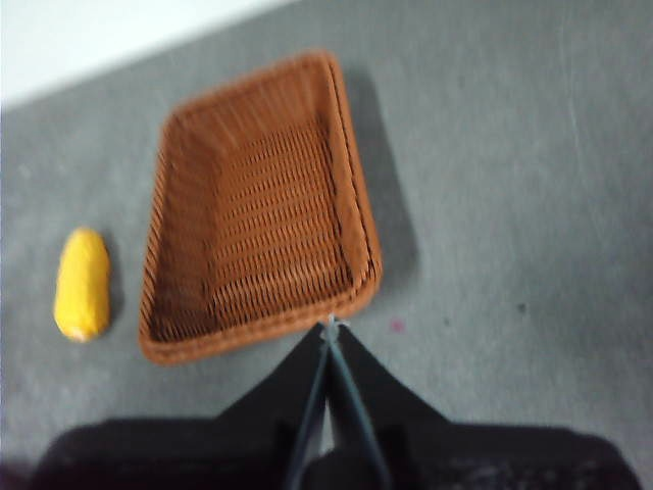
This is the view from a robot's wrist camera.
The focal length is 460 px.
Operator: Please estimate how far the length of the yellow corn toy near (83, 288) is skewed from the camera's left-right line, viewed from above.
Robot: Approx. 74 deg.
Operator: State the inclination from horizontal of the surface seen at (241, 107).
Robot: Approx. 79 deg.
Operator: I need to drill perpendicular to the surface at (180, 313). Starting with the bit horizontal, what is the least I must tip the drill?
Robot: Approx. 22 deg.
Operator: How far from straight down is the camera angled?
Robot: Approx. 36 deg.
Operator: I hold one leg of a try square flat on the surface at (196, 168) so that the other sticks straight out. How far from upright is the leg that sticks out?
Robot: Approx. 58 deg.
